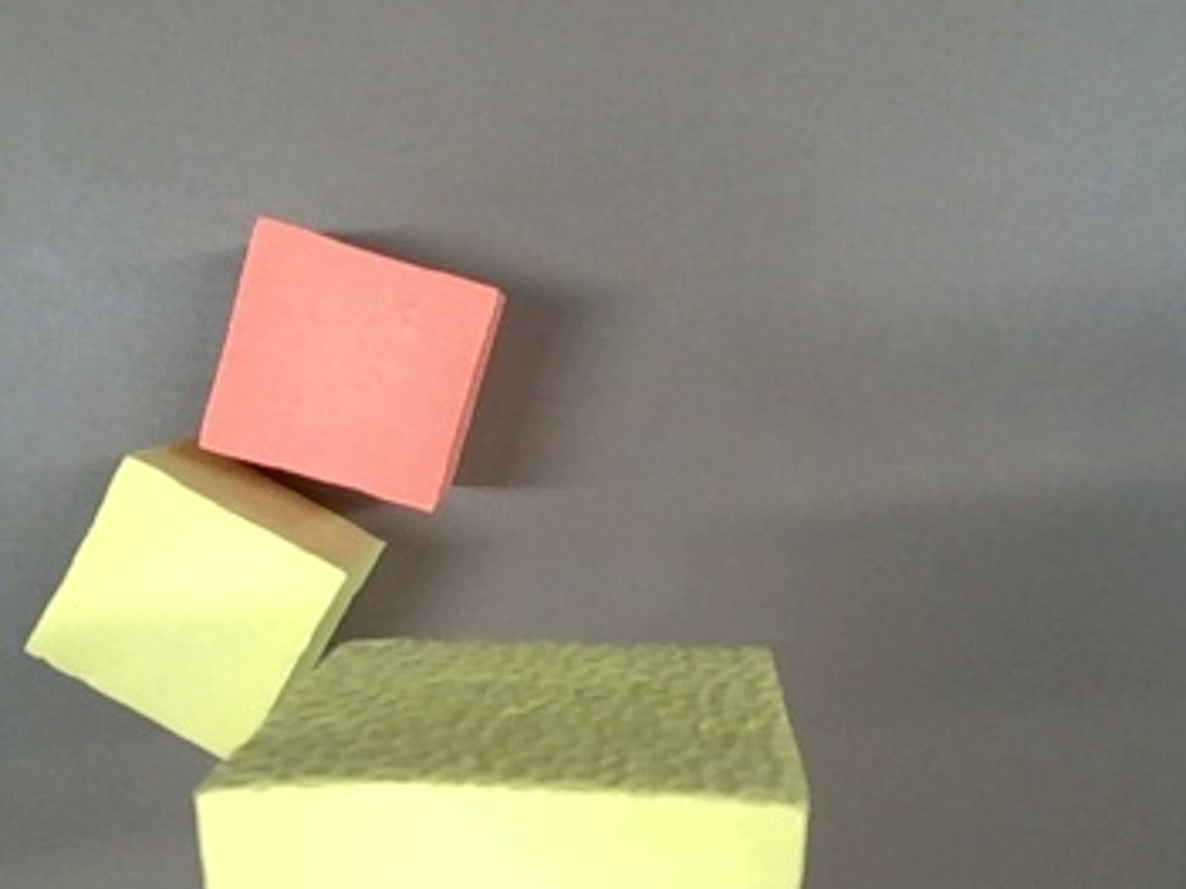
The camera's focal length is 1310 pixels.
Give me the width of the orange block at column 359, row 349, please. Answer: ~0.063 meters.
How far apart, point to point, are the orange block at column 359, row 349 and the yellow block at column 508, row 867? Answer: ~0.224 meters.
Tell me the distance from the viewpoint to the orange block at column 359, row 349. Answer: ~0.326 meters.
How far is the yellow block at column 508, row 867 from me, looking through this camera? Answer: ~0.123 meters.
